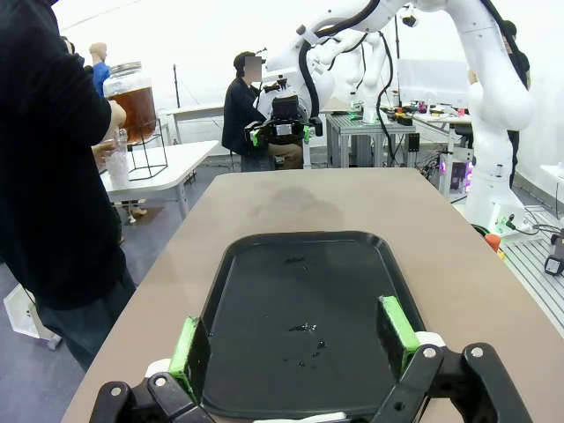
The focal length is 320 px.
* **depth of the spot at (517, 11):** 2.06 m
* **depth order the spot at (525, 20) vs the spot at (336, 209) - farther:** the spot at (525, 20)
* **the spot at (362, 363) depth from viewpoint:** 0.32 m
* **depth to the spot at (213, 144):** 1.27 m
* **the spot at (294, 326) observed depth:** 0.38 m
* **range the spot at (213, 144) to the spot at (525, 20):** 3.27 m
